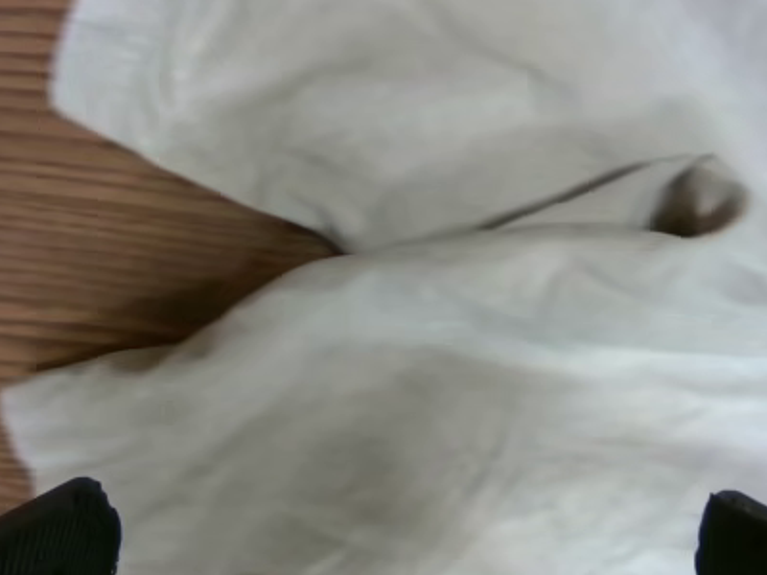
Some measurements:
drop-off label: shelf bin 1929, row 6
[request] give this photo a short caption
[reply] rumpled white cloth on a wooden surface
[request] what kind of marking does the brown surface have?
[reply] dark wood-grain streaks
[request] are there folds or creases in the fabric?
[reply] yes, there are
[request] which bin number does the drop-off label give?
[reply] the label gives bin 1929.
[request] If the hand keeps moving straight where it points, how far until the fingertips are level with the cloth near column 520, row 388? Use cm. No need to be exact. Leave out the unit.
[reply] 12
